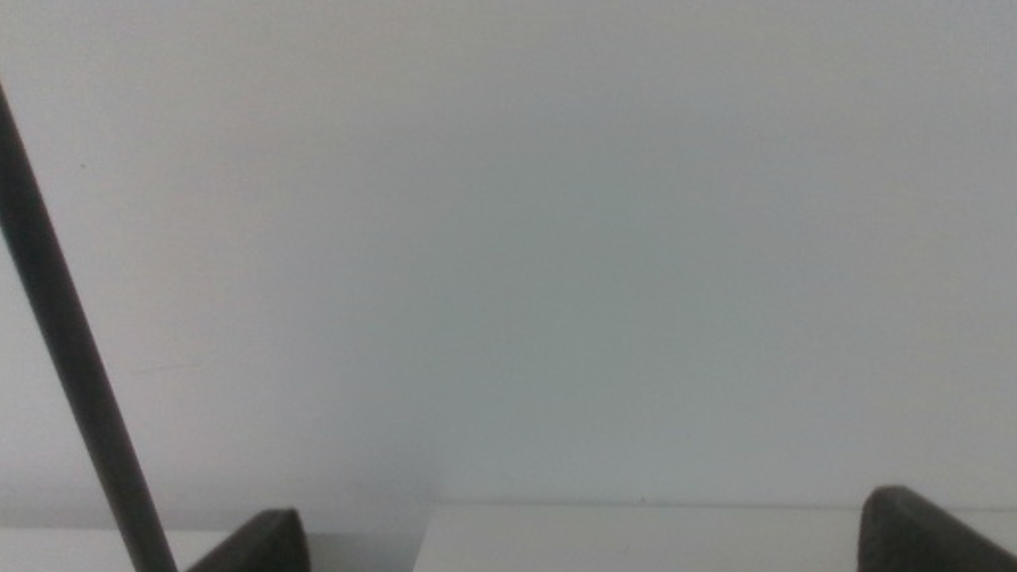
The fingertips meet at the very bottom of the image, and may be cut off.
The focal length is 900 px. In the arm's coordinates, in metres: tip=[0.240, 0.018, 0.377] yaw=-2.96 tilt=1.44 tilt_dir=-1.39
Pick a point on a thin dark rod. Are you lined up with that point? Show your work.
Thin dark rod: at (50, 296)
Going straight down, the gripper lands: below the image
Offset right in the image ~ -0.215 m
Offset up in the image ~ 0.242 m
Image right, in the arm's axes = (cos(yaw), sin(yaw)) = (cos(-2.96), sin(-2.96)) = (-0.984, -0.181)
Image up, in the arm's axes = (-sin(yaw), cos(yaw)) = (0.181, -0.984)
Move = offset right * image right + offset up * image up = -0.215 * (-0.984, -0.181) + 0.242 * (0.181, -0.984) = (0.255, -0.199) m
Target = tip + move = (0.240, 0.018) + (0.255, -0.199) = (0.495, -0.181) m
Length of the move = sqrt(0.255**2 + (-0.199)**2) = 0.323 m
Lined up (within 0.02 m)? 0.323 >= 0.02, so no
